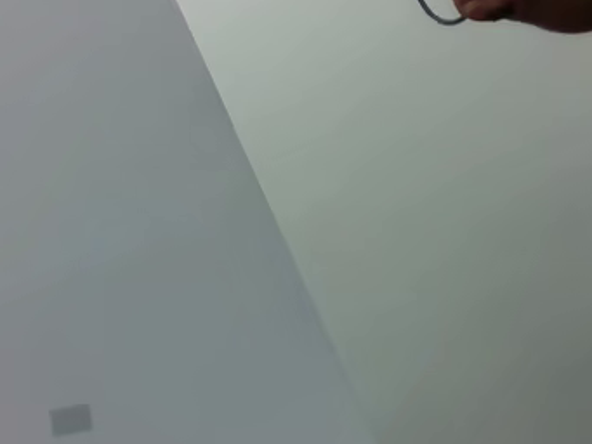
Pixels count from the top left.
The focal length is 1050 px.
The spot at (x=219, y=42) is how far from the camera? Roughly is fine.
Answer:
Approximately 85 inches.
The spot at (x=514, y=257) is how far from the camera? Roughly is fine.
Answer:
Approximately 87 inches.
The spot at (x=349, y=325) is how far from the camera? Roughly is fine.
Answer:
Approximately 87 inches.
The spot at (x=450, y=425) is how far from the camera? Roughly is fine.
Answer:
Approximately 87 inches.
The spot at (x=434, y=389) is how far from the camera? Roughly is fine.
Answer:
Approximately 87 inches.
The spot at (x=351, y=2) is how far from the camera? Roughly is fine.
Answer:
Approximately 85 inches.
